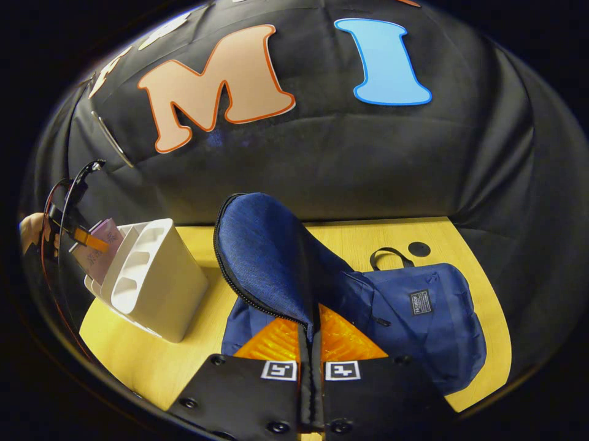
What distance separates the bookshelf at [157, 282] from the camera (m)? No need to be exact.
0.27
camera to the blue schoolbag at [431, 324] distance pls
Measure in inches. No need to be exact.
8
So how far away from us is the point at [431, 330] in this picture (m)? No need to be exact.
0.19
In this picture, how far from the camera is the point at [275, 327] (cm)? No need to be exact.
10
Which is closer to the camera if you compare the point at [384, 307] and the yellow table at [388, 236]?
point at [384, 307]
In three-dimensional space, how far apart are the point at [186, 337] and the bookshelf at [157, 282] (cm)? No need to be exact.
16
